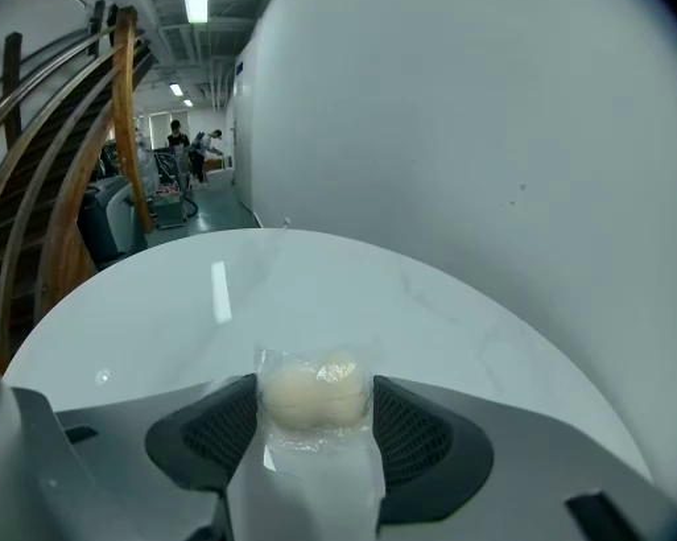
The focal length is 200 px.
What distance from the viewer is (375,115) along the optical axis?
439 millimetres

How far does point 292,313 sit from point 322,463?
125 millimetres

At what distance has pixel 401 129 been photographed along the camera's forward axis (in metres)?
0.392

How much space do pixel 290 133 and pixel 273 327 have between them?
3.483 feet

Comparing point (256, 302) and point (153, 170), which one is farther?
point (153, 170)

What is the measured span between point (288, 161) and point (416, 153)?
826 millimetres

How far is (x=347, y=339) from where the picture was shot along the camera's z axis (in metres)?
0.167

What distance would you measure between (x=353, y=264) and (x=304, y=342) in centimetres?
12.7

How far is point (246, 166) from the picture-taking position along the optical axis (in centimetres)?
185.9

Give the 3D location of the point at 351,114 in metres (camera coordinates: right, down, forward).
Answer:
(0.048, -0.457, 0.508)

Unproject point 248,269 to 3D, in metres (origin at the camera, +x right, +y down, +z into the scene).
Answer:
(-0.107, -0.002, 0.223)

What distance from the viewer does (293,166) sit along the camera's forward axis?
958mm

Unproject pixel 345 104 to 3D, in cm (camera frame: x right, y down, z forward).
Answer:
(3.1, -50.2, 51.5)

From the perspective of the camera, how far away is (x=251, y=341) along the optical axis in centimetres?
15.1

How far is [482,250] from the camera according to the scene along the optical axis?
314 mm

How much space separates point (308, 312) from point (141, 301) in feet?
0.623

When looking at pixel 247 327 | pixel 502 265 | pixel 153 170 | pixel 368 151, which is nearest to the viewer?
pixel 247 327

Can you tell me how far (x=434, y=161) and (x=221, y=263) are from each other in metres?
0.414

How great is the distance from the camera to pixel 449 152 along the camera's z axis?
0.322m

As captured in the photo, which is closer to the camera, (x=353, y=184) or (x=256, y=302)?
(x=256, y=302)

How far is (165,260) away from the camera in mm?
216

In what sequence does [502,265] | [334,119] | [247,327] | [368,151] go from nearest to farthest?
[247,327] → [502,265] → [368,151] → [334,119]

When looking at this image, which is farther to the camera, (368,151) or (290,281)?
(368,151)
